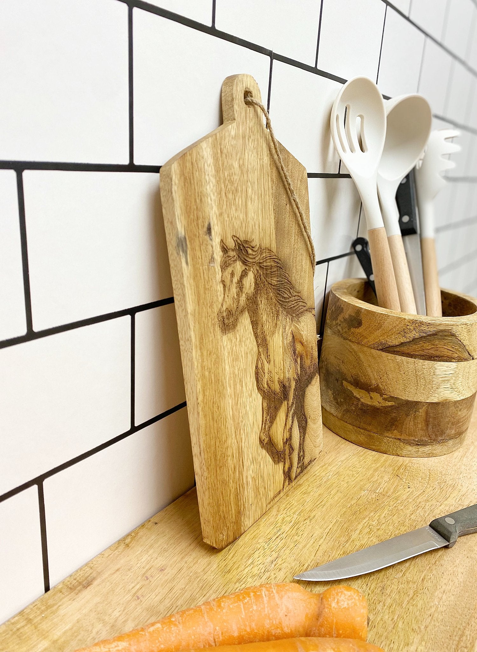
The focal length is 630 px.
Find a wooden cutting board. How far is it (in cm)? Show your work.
Position in the image: (242, 315)
Edge pixels: (229, 77), (252, 521)
Size in pixels = √((252 - 229)² + (521 - 77)²) = 445 px
Physical size ≈ 34.3 cm
Depth = focal length · physical size / size in pixels = 630 · 34.3 / 445 = 48.6 cm
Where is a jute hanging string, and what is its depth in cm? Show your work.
Position in the image: (284, 172)
Edge pixels: (246, 88), (314, 271)
Size in pixels = √((314 - 246)² + (271 - 88)²) = 195 px
Physical size ≈ 15.6 cm
Depth = focal length · physical size / size in pixels = 630 · 15.6 / 195 = 50.4 cm
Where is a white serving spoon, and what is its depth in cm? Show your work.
Position in the image: (363, 169)
Edge pixels: (352, 79), (389, 308)
Size in pixels = √((389 - 352)² + (308 - 79)²) = 232 px
Physical size ≈ 23.5 cm
Depth = focal length · physical size / size in pixels = 630 · 23.5 / 232 = 63.8 cm
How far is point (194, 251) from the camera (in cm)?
44.6
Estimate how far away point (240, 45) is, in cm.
49.0
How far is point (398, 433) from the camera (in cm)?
60.8
